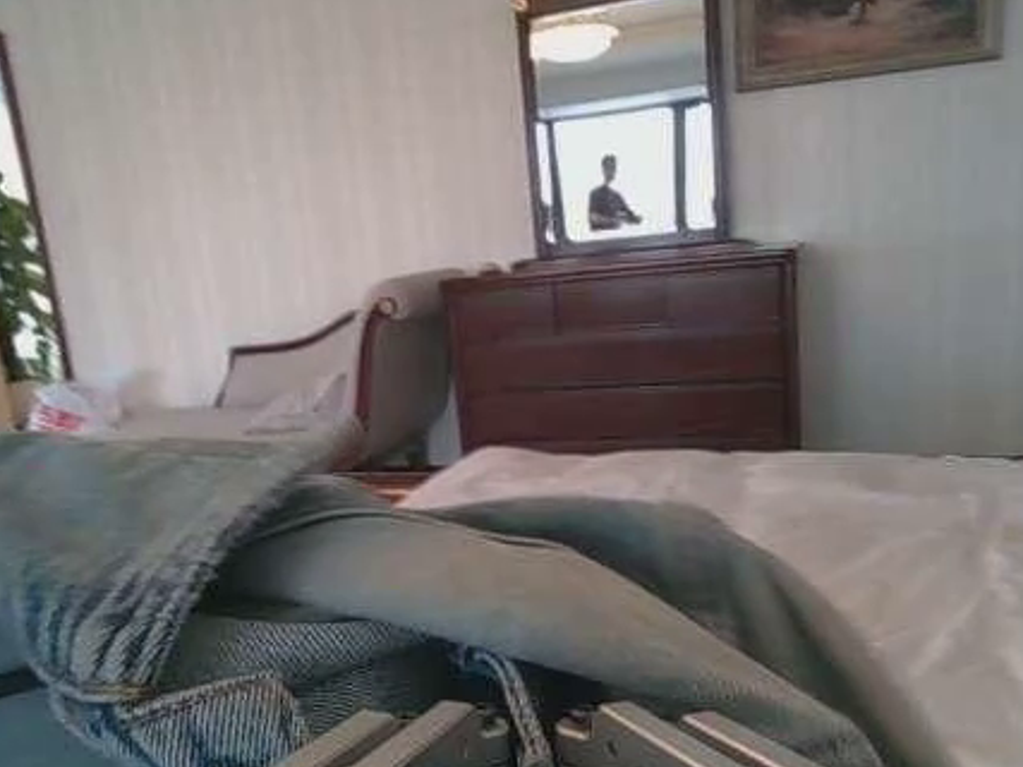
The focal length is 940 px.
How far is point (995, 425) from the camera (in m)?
3.179
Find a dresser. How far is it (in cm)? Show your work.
Position in the image: (643, 348)
Edges: (453, 355), (795, 344)
Size in pixels = √((795 − 453)² + (355 − 344)²) = 342 px
Physical size ≈ 112.0 cm
Distance from the camera = focal length × physical size ÷ size in pixels = 940 × 112.0 ÷ 342 = 307.8 cm
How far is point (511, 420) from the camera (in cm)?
323.5
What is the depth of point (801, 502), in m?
1.283
